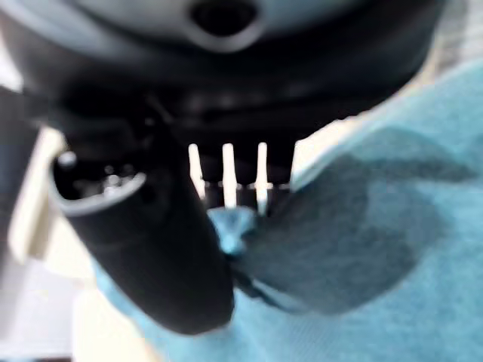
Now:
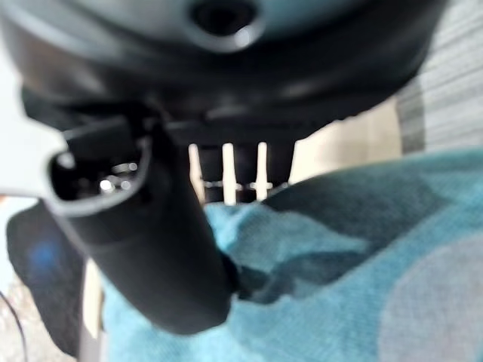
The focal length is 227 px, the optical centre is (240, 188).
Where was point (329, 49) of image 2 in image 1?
on the gripper
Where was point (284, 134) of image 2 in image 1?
on the gripper
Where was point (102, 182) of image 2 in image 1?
moved
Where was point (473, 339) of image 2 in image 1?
out of view
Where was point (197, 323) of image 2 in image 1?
on the gripper
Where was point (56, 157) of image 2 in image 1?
on the gripper
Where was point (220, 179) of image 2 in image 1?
moved
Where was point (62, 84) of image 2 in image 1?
on the gripper
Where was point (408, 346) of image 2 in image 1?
out of view
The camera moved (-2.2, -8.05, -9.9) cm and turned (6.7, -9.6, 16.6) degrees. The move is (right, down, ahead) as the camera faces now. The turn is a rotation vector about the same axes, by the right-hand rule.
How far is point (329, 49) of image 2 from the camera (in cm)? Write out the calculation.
Same point in image 1: it moves with the camera, so can't triangulate
Depth by eye ≈ 4.2 cm
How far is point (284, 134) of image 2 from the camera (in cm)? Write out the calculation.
Same point in image 1: it moves with the camera, so can't triangulate
Depth by eye ≈ 6.5 cm
